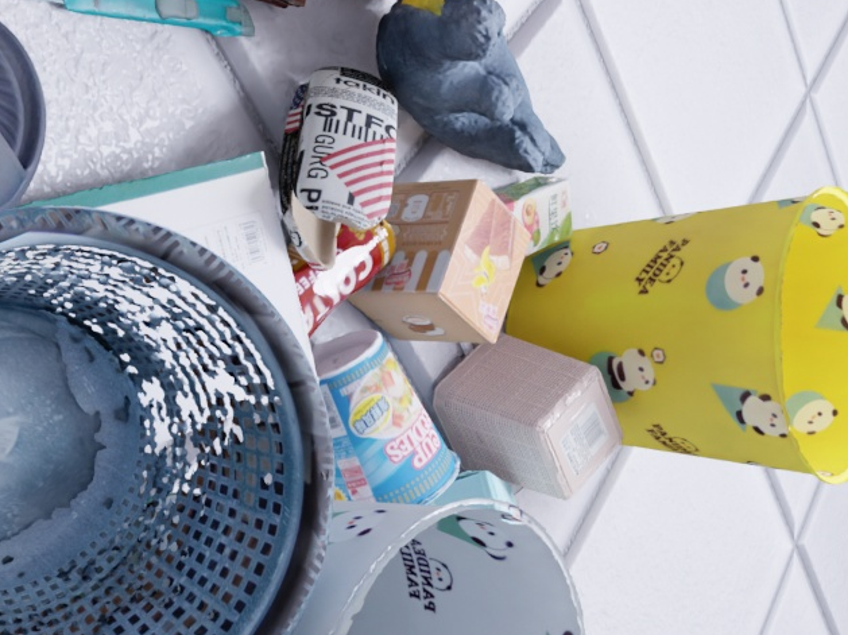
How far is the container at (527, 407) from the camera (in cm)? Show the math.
Endpoints: (435, 384), (617, 447)
Actual span ~ 14.9 cm
Apparent span = sqrt((617 - 435)**2 + (447 - 384)**2) = 193 px
Focal length ~ 1240 px
Depth = focal length * actual span / apparent span = 1240 * 14.9 / 193 = 95.7 cm
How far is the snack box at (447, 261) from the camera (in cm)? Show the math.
Endpoints: (350, 296), (512, 296)
Actual span ~ 11.7 cm
Apparent span = 512 - 350 = 162 px
Depth = focal length * actual span / apparent span = 1240 * 11.7 / 162 = 89.6 cm
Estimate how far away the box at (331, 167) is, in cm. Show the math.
Endpoints: (346, 67), (325, 268)
Actual span ~ 13.2 cm
Apparent span = sqrt((346 - 325)**2 + (268 - 67)**2) = 202 px
Depth = focal length * actual span / apparent span = 1240 * 13.2 / 202 = 81.0 cm
